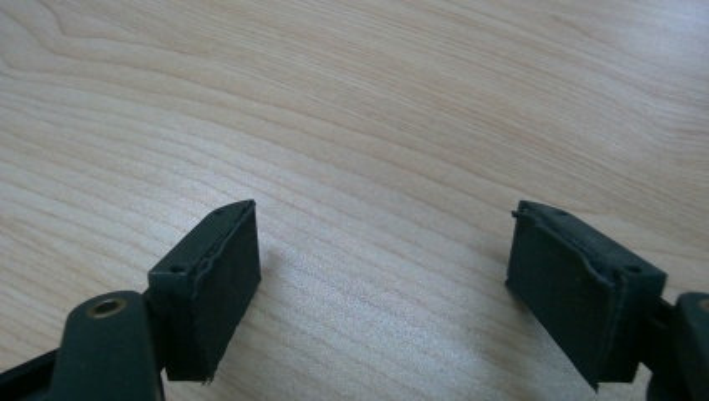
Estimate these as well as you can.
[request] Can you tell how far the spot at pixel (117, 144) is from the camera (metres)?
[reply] 0.127 meters
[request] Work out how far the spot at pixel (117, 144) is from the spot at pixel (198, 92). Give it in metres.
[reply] 0.034 meters
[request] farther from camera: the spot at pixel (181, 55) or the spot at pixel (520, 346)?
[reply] The spot at pixel (181, 55)
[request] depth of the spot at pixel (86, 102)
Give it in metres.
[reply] 0.136 meters
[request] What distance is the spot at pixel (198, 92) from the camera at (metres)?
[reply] 0.139 meters
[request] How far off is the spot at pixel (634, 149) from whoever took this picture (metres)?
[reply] 0.130 meters
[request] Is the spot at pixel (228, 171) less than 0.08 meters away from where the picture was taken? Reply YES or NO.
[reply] NO
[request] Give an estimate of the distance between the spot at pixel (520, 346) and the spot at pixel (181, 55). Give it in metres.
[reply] 0.161 meters
